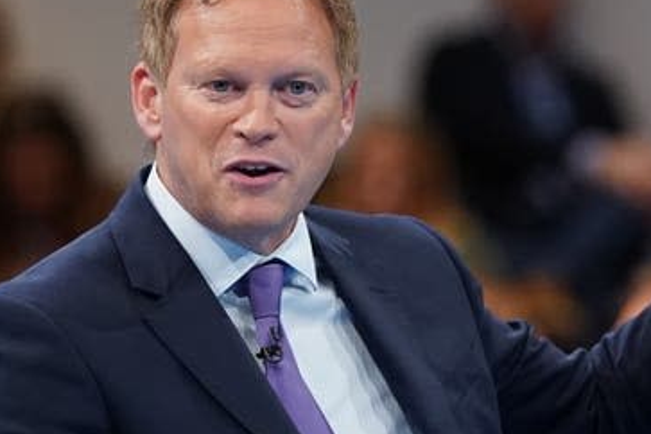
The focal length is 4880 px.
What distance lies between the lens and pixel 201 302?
16.3 ft

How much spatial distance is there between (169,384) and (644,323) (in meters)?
0.85

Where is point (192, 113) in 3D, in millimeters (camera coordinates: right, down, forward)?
(-133, -104, 4898)

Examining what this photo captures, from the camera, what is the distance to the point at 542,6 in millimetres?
15136

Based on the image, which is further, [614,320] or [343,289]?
[614,320]

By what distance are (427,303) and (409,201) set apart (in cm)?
893

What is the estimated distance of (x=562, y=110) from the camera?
1487 centimetres

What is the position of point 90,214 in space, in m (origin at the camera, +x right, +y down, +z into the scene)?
(-0.72, -0.01, 14.95)

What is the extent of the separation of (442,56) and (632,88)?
2.36 feet

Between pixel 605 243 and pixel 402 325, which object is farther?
pixel 605 243

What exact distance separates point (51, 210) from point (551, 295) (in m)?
2.90

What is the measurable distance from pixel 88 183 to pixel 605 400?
376 inches

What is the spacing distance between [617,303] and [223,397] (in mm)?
9287

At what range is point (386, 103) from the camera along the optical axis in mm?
16049

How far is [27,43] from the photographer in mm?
17182

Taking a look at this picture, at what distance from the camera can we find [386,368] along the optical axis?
5.16 metres

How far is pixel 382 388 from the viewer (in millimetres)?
5190

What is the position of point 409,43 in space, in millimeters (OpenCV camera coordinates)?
(281, -576, 16236)

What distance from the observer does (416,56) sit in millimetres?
15970

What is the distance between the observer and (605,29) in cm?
1562

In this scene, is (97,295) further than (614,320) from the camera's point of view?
No
